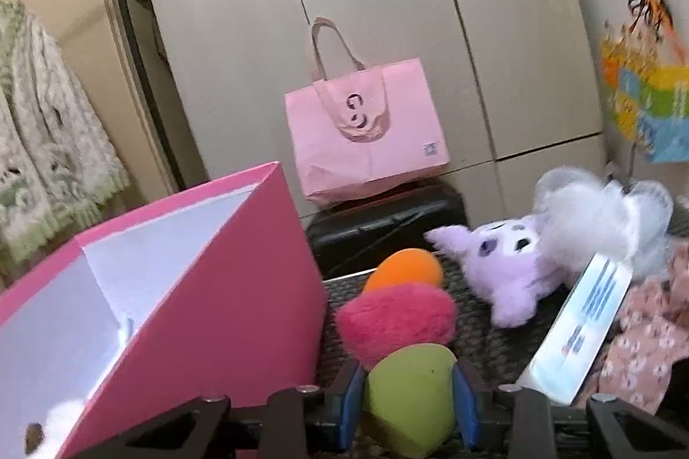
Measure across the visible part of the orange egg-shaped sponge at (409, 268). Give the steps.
Real span ≈ 4.2 cm
Edges: (374, 271), (441, 267)
Span in the image = √((441 - 374)² + (271 - 267)²) = 67 px
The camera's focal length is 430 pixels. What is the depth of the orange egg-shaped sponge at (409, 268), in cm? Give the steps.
Depth = focal length × real span / span in the image = 430 × 4.2 / 67 = 27.0 cm
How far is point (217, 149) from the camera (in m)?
0.945
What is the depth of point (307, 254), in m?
0.294
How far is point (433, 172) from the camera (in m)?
0.913
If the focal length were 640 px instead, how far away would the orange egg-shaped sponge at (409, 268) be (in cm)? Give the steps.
Depth = focal length × real span / span in the image = 640 × 4.2 / 67 = 40.1 cm
